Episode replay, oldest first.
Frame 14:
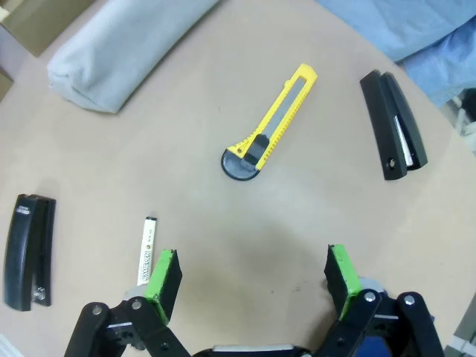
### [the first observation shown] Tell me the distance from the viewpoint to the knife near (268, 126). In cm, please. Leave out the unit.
25.4

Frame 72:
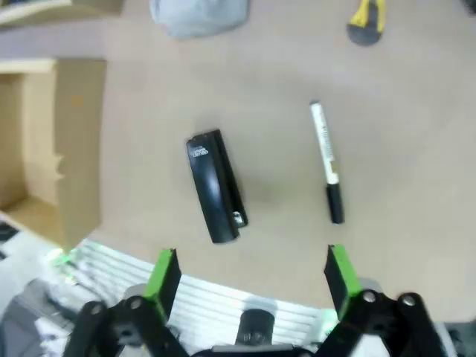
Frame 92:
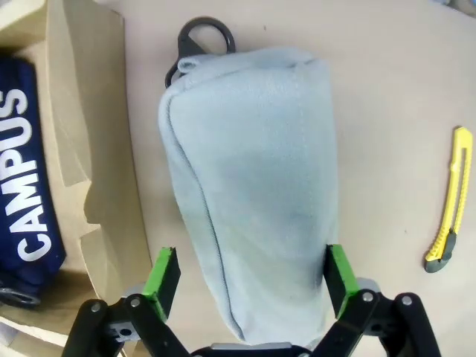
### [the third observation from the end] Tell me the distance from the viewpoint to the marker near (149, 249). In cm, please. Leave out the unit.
23.5

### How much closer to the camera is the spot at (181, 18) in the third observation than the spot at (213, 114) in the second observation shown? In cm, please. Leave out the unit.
12.4

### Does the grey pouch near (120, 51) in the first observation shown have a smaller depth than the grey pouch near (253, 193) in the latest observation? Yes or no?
no

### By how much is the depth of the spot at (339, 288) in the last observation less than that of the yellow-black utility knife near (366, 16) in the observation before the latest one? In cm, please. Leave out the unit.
10.5

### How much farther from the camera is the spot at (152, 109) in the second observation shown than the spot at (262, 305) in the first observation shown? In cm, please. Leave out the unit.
5.6

